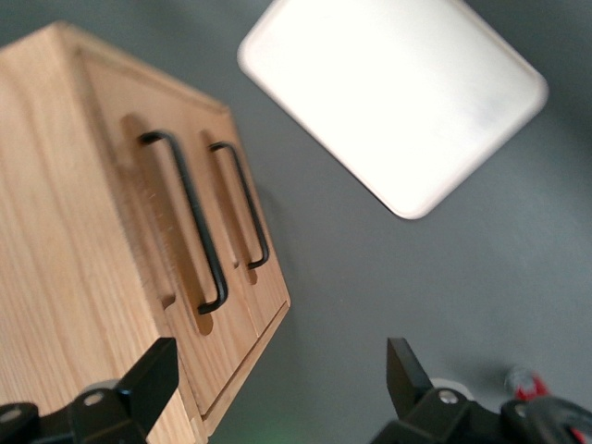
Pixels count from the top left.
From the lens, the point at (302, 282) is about 598mm away.
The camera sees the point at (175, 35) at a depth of 579mm.
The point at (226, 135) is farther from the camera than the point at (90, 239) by 268mm.
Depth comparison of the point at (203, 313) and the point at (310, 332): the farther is the point at (310, 332).
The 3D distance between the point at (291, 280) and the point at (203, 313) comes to 293mm.
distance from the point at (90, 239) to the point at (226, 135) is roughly 307mm
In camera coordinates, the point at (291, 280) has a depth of 602mm.
